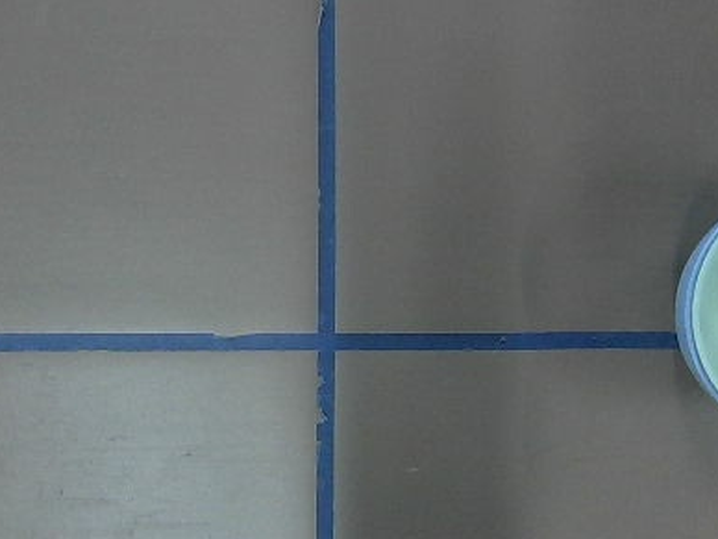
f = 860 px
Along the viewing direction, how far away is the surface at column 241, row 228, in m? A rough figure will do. about 0.49 m
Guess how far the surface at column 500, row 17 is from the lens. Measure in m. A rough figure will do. about 0.50 m
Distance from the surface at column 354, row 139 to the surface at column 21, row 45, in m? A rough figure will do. about 0.20 m
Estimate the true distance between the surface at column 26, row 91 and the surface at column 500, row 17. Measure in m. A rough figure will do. about 0.27 m
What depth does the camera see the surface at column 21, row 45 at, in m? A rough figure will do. about 0.49 m
